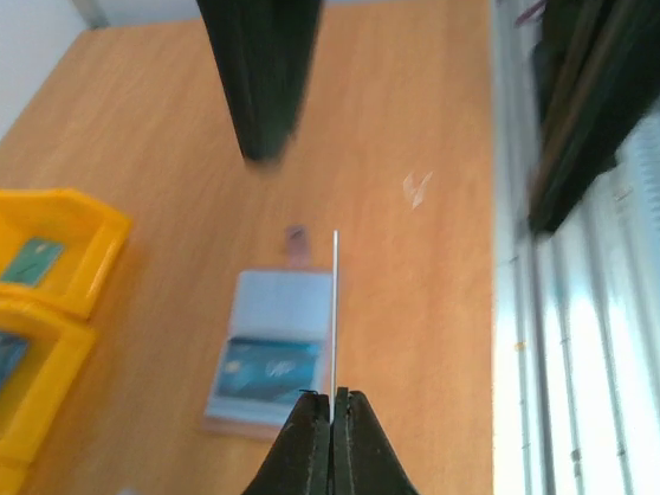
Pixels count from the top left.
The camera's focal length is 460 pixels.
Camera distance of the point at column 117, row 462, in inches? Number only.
15.2
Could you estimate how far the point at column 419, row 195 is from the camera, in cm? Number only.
47.7
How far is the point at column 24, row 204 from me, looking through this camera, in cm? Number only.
49.3
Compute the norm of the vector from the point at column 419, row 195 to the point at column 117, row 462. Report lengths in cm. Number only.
37.0
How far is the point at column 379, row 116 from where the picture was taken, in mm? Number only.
553
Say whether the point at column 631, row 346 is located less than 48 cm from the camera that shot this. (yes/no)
Yes
